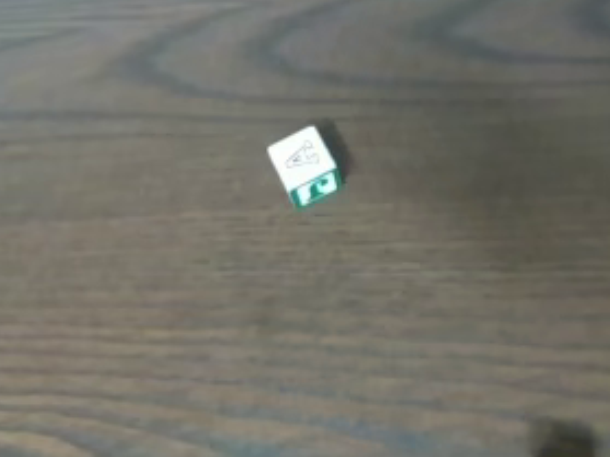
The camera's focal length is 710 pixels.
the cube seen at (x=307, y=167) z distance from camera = 391 mm.
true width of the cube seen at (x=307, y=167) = 29 mm.
